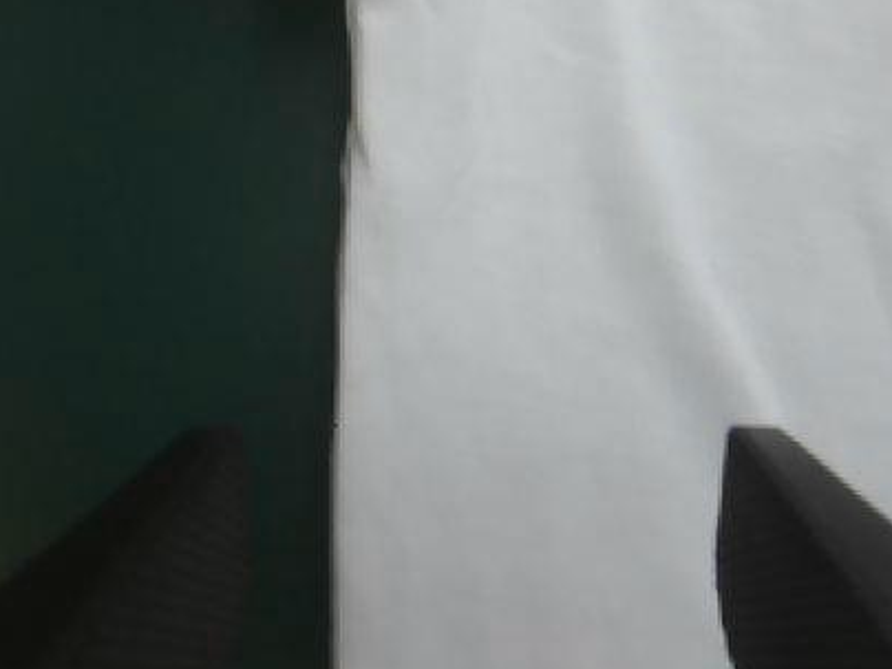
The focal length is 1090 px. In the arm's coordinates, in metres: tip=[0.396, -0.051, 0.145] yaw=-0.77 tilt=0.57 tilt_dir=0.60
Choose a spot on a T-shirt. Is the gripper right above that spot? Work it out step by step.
T-shirt: pixel (778, 56)
Where the gripper would land: (442, 479)
Gap right in the image ≈ 0.066 m
Gap up in the image ≈ 0.077 m
Image right, in the arm's axes = (cos(yaw), sin(yaw)) = (cos(-0.77), sin(-0.77)) = (0.718, -0.696)
Image up, in the arm's axes = (-sin(yaw), cos(yaw)) = (0.696, 0.718)
Move = gap right × image right + gap up × image up = 0.066 × (0.718, -0.696) + 0.077 × (0.696, 0.718) = (0.101, 0.009) m
Goal = tip + move = (0.396, -0.051) + (0.101, 0.009) = (0.497, -0.042) m
Distance to move = √(0.101² + 0.009²) = 0.101 m
Lined up (within 0.02 m)? 0.101 ≥ 0.02, so no
